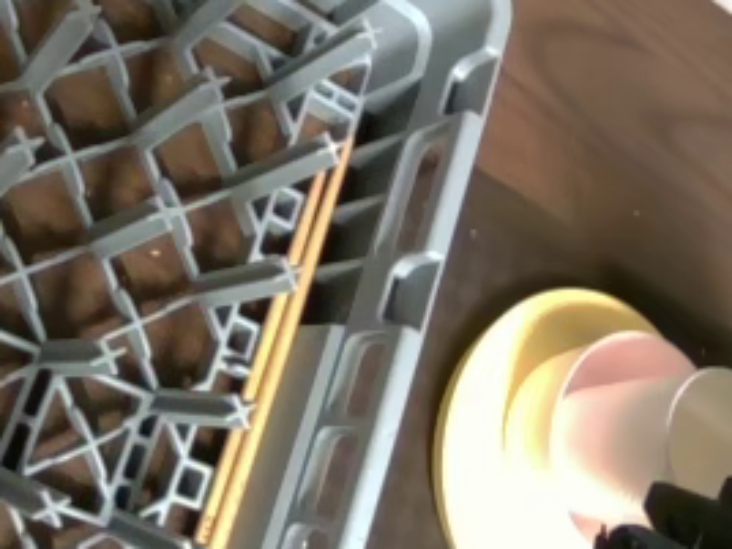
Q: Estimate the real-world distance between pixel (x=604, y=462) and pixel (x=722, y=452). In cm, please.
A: 4.9 cm.
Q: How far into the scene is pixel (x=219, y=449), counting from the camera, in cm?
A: 38.3 cm.
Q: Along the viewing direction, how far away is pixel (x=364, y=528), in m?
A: 0.326 m.
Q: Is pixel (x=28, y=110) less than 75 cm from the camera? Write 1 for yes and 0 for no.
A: 1
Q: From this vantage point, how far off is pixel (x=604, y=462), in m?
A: 0.449 m.
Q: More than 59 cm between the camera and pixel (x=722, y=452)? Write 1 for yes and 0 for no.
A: 0
